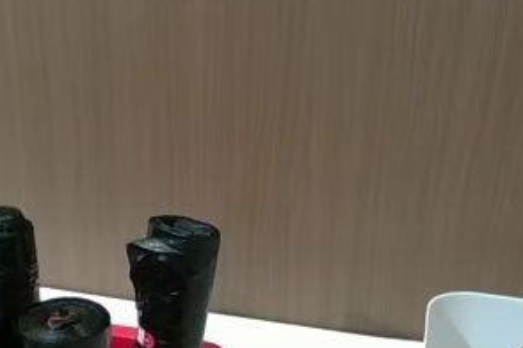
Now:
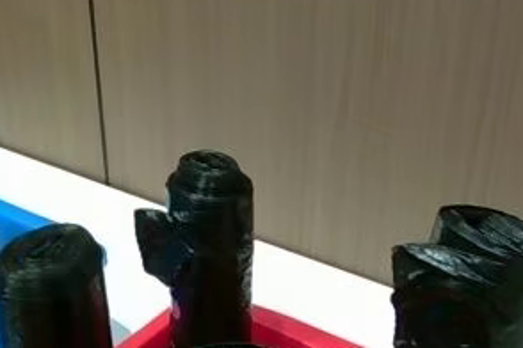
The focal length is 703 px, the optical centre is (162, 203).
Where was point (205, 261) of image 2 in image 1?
[7, 278]
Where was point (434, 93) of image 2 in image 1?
[140, 156]
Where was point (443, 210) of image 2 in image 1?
[151, 219]
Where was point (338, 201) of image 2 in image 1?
[85, 243]
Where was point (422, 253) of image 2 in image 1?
[143, 243]
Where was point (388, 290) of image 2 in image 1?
[130, 303]
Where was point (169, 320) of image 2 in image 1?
out of view
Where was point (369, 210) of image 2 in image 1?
[108, 246]
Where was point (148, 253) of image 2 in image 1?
out of view
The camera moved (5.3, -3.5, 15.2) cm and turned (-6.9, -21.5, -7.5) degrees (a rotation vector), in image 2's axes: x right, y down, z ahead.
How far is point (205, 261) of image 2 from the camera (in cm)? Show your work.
Match in image 1: (7, 278)
Lens distortion: small
With the camera's turn undone = (7, 278) rotated by (6.9, 21.5, 7.5) degrees = (271, 189)
Parallax in y = 189 - 261 = -72 px
Pixels from centre = 189 - 203 = -14 px
Depth = (focal length * move down - pixels from centre * move ahead) / parallax = (703 * (-3.5) - (-14) * 15.2) / (-72) = (-2460.5 - (-212.8)) / (-72) = -2247.7 / (-72) = 31.2 cm
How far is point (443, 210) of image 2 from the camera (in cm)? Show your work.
Match in image 1: (151, 219)
Lens distortion: small
With the camera's turn undone = (151, 219) rotated by (6.9, 21.5, 7.5) degrees = (430, 148)
Parallax in y = 148 - 210 = -62 px
Pixels from centre = 148 - 203 = -55 px
Depth = (focal length * move down - pixels from centre * move ahead) / parallax = (703 * (-3.5) - (-55) * 15.2) / (-62) = (-2460.5 - (-836)) / (-62) = -1624.5 / (-62) = 26.2 cm
